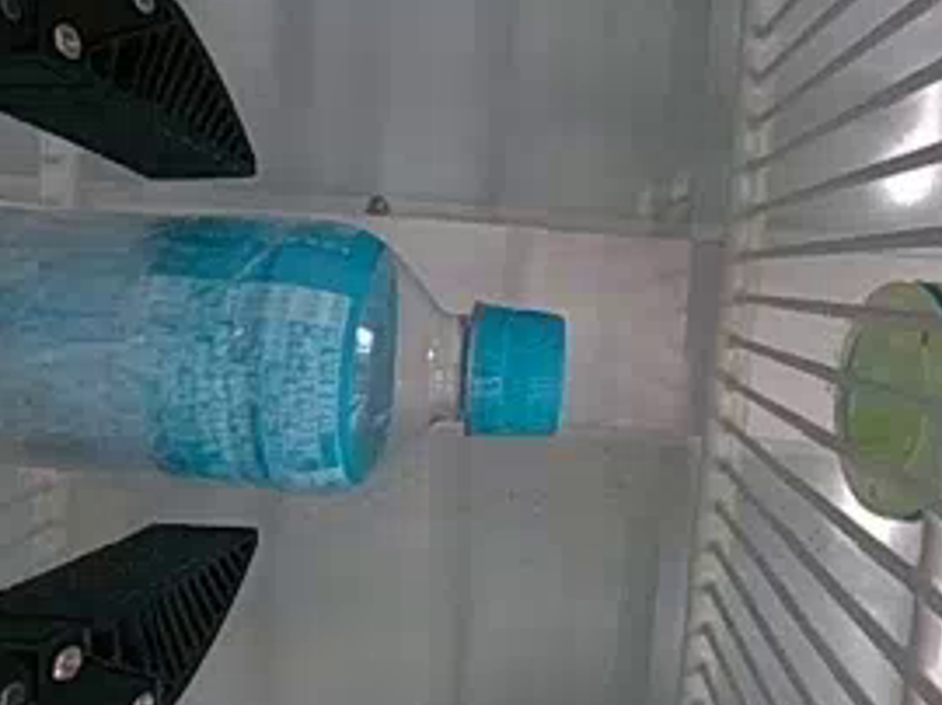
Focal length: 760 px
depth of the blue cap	17.0 centimetres
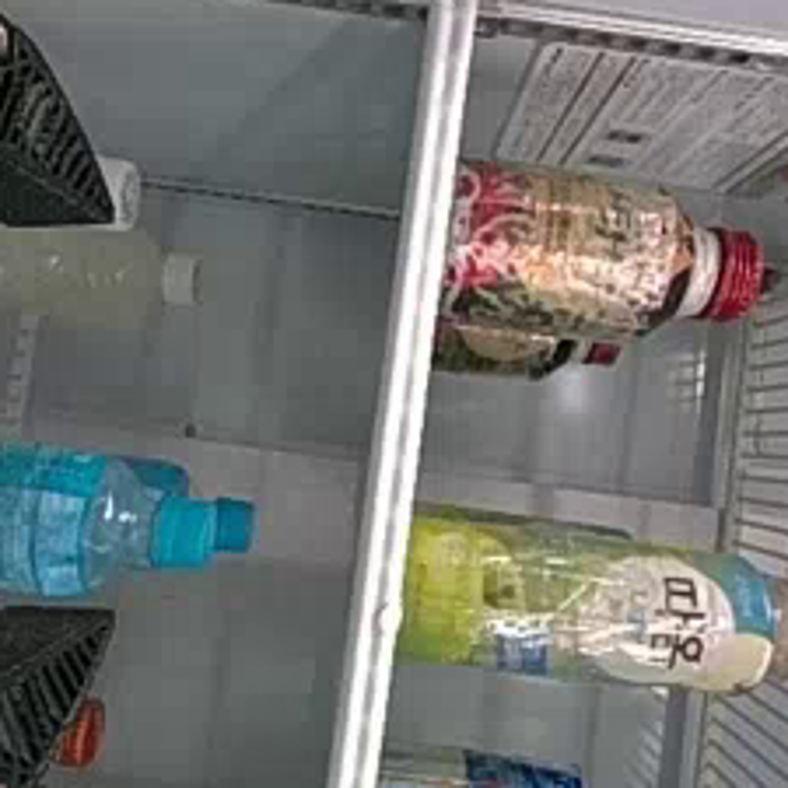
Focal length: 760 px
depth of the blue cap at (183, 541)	32.0 centimetres
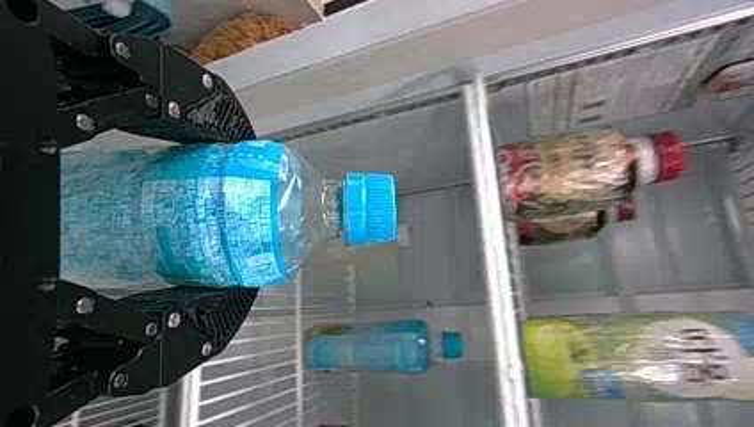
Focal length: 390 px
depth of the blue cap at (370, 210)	17.2 centimetres
